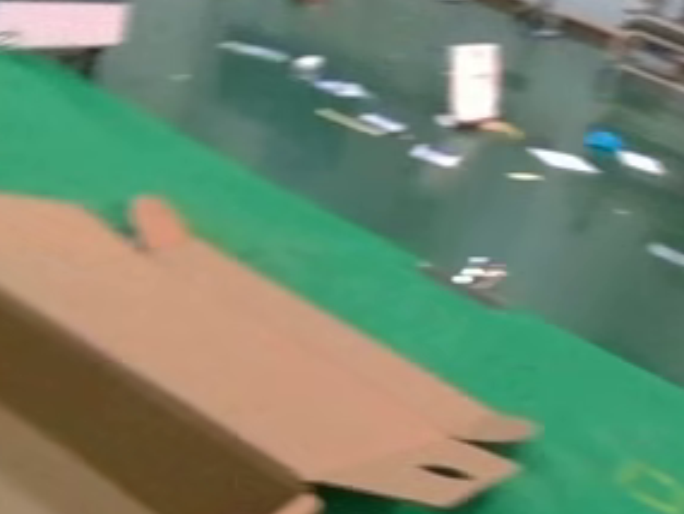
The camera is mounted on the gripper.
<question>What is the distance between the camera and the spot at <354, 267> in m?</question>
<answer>0.70 metres</answer>
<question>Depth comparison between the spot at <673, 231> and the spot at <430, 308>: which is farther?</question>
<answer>the spot at <673, 231></answer>
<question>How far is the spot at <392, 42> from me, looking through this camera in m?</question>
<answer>5.28 metres</answer>
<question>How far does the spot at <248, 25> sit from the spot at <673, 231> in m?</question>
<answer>2.40 metres</answer>
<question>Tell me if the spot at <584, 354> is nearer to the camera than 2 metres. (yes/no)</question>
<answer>yes</answer>
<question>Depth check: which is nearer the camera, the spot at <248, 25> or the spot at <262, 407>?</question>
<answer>the spot at <262, 407></answer>
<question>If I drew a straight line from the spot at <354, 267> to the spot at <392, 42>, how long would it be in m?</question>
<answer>4.74 metres</answer>
